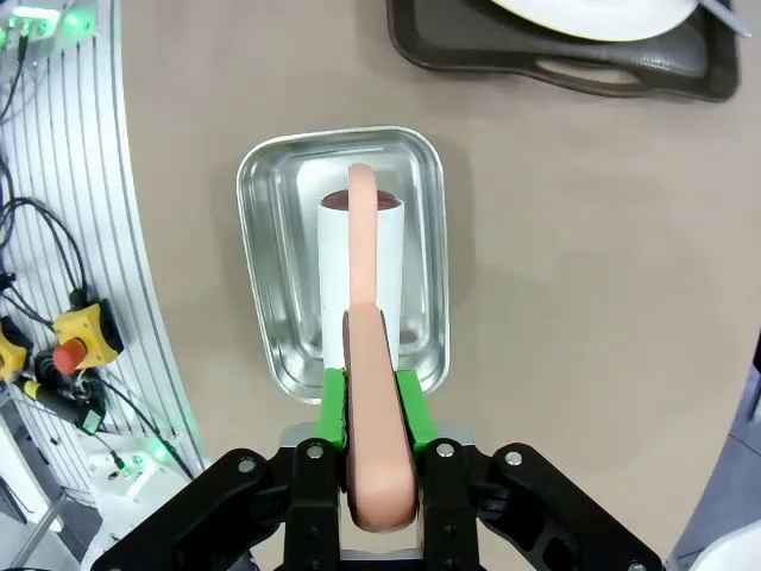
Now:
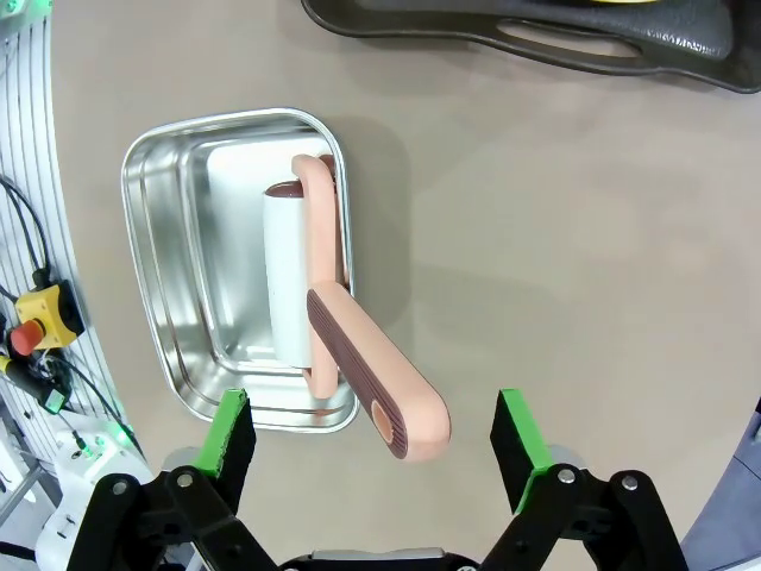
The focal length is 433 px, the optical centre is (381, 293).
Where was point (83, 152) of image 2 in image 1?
[163, 166]
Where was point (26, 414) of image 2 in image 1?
[53, 441]
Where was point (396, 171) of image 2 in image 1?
[461, 178]
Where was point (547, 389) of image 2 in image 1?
[583, 351]
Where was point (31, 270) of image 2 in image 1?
[66, 291]
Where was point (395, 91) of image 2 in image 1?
[459, 114]
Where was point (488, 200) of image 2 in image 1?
[532, 198]
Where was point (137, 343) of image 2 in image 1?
[215, 344]
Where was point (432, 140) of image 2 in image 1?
[489, 153]
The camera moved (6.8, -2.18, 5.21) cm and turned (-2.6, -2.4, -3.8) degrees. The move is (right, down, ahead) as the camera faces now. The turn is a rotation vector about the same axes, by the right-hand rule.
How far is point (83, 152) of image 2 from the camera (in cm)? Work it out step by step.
Match in image 1: (163, 166)
Lens distortion: too large to triangulate
Depth ≈ 25.7 cm
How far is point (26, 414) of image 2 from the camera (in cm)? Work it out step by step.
Match in image 1: (53, 441)
Lens distortion: too large to triangulate
Depth ≈ 61.3 cm
